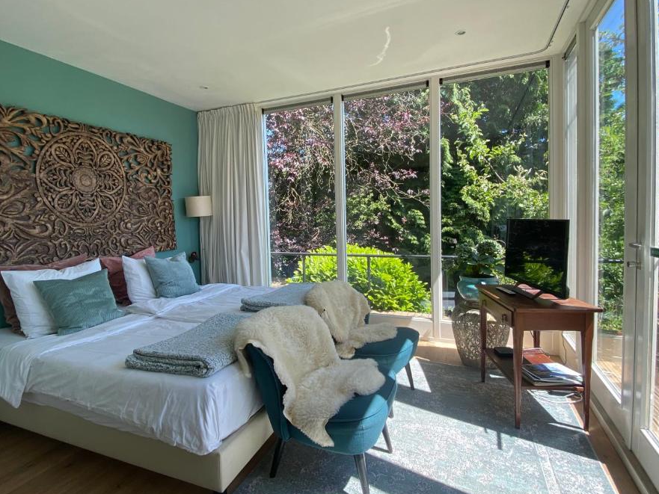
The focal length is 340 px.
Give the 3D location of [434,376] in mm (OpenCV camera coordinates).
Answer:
(885, 1082, 2918)

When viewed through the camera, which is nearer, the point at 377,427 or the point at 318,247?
the point at 377,427

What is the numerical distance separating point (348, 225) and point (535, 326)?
227cm

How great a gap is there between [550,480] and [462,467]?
0.41m

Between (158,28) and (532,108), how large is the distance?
334 cm

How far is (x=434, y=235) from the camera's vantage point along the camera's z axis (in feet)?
11.8

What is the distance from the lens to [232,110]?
4166 mm

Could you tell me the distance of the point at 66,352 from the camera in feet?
6.41

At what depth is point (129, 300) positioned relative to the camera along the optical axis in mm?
3056

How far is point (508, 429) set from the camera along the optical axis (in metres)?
2.18

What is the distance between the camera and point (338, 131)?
12.7 ft

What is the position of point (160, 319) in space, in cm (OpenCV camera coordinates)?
(-130, 55, 259)

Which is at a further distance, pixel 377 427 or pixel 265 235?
pixel 265 235

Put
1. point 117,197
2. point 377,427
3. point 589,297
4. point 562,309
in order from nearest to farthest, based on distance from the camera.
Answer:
1. point 377,427
2. point 562,309
3. point 589,297
4. point 117,197

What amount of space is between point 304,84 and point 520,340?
10.1 ft

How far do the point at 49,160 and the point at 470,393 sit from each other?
385 centimetres

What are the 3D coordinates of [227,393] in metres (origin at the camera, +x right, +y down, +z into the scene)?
(-0.48, 0.68, 1.61)

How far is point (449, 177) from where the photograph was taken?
3.55 meters

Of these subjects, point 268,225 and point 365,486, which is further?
point 268,225

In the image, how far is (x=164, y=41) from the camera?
258 centimetres

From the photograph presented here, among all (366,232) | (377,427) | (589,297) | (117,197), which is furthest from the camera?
(366,232)

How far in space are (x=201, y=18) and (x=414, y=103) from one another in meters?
2.24

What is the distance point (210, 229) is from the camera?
14.3ft
